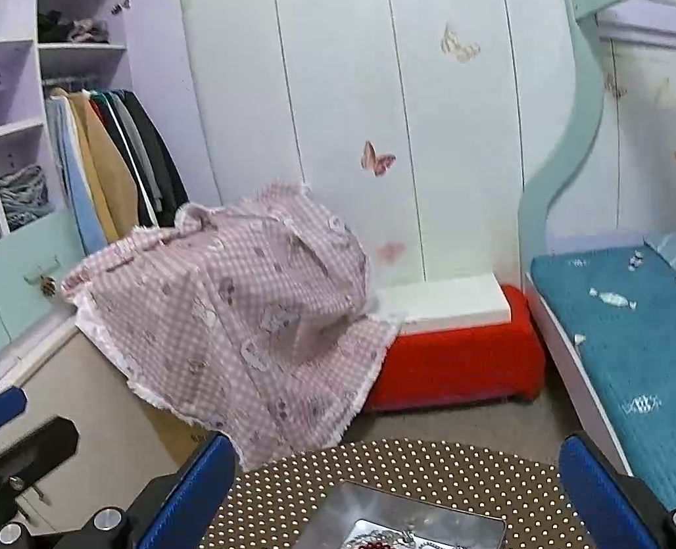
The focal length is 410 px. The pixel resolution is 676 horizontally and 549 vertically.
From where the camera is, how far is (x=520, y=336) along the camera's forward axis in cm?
118.5

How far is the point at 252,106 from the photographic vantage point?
4.565 feet

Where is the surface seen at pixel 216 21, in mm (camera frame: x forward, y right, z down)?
(1270, -486, -959)

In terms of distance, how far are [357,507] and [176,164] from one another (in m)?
1.42

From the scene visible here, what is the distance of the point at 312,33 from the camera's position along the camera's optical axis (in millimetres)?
1258

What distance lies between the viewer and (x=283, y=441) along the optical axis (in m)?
0.92

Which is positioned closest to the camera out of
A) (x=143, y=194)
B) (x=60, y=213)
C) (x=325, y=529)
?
(x=325, y=529)

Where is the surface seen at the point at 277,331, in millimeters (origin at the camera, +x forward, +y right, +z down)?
(1009, -154, 139)

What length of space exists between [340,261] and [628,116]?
118.8cm

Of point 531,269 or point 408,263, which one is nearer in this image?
point 531,269

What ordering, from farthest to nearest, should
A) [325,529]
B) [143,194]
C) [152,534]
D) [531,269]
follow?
[531,269]
[143,194]
[325,529]
[152,534]

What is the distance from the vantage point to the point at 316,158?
4.711 ft

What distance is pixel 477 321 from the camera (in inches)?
48.84

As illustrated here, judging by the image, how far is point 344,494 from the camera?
0.30m

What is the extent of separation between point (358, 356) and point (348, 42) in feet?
3.52

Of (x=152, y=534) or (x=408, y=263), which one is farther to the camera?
(x=408, y=263)

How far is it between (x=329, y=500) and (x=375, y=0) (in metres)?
1.45

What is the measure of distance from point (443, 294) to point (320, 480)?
43.38 inches

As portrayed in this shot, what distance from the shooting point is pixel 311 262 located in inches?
47.39

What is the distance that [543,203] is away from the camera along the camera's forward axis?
1.33 metres

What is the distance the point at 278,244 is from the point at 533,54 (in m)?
1.07

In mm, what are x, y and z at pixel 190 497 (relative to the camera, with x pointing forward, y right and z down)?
(81, -37, 51)

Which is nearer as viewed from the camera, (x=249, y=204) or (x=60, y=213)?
(x=60, y=213)
